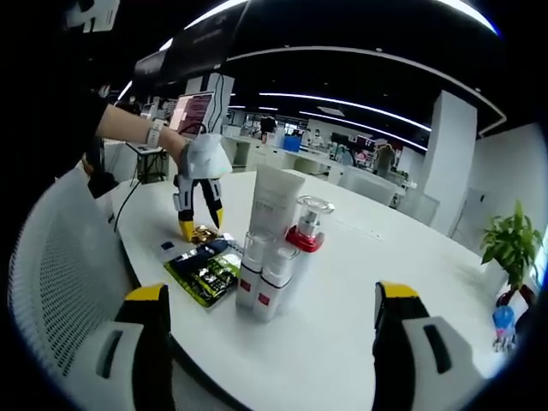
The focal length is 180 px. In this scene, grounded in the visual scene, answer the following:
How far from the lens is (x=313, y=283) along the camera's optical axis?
29.3 centimetres

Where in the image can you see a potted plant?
(512,244)

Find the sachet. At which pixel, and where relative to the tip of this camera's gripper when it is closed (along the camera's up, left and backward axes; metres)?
[206,270], offset (-0.051, 0.118, -0.142)

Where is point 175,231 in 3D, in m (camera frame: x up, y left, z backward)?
(-0.057, 0.205, -0.346)

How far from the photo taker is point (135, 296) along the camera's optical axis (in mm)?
70

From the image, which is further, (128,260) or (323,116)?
(323,116)

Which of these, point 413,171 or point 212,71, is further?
point 413,171

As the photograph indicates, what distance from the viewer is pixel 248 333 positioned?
18.3 cm

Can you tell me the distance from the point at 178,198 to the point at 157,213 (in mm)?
161

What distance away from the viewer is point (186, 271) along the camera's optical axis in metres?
0.253

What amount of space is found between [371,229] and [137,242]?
0.691 metres

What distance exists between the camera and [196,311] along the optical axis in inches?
7.65

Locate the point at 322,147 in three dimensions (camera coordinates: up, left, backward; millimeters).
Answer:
(1651, -1452, -4851)

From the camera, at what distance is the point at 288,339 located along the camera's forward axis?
0.183m

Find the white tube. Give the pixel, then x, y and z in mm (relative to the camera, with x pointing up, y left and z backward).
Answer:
(276, 200), at (5, -6, -196)

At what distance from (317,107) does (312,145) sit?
4.125 feet

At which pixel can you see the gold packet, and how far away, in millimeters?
[203,232], 368 millimeters

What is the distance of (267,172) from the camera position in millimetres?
198

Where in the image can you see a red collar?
(306, 241)

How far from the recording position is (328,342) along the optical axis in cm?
18.3

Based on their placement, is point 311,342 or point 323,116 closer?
point 311,342

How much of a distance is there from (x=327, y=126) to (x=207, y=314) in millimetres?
5614
